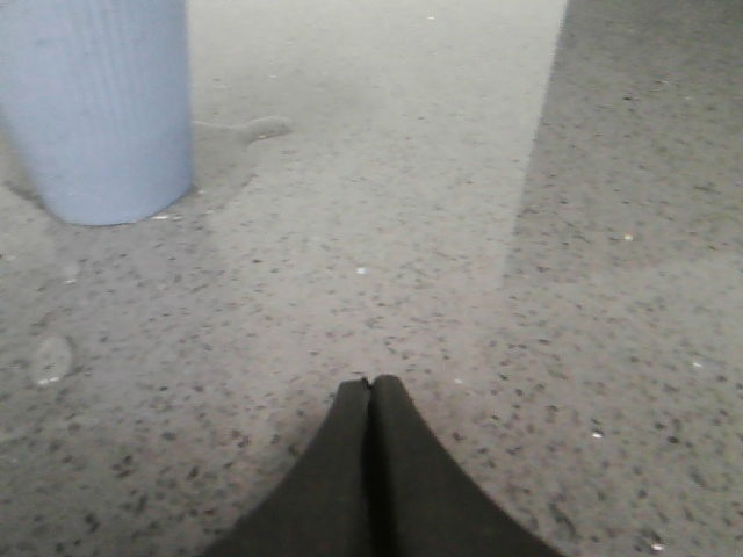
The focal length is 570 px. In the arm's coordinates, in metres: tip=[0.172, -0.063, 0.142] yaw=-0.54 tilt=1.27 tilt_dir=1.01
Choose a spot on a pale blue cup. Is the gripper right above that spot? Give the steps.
Pale blue cup: pixel (99, 105)
Where the gripper would land: (372, 514)
Error right in the picture ≈ -0.088 m
Error up in the picture ≈ 0.100 m
Picture right, in the arm's axes = (cos(yaw), sin(yaw)) = (cos(-0.54), sin(-0.54)) = (0.858, -0.514)
Picture up, in the arm's axes = (-sin(yaw), cos(yaw)) = (0.514, 0.858)
Move = error right × picture right + error up × picture up = -0.088 × (0.858, -0.514) + 0.100 × (0.514, 0.858) = (-0.024, 0.131) m
Goal = tip + move = (0.172, -0.063) + (-0.024, 0.131) = (0.148, 0.068) m
Length of the move = √((-0.024)² + 0.131²) = 0.133 m
Lined up (within 0.02 m)? 0.133 ≥ 0.02, so no
